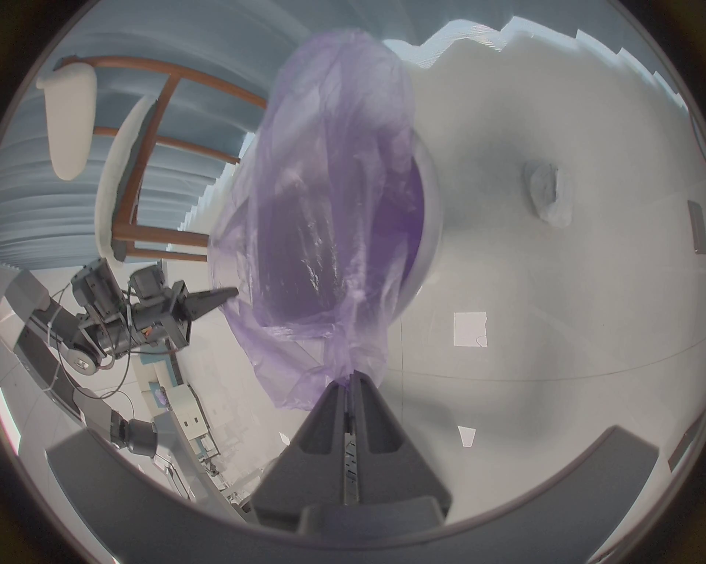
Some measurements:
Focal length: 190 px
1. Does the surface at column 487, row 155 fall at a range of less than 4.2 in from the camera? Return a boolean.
False
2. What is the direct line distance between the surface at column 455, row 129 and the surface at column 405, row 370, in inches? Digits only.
19.4
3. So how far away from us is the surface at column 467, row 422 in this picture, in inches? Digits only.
11.6
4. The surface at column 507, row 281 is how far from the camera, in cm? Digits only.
26.4
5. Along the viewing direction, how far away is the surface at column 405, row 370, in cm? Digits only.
36.3
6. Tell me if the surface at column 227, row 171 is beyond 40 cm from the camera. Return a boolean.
True
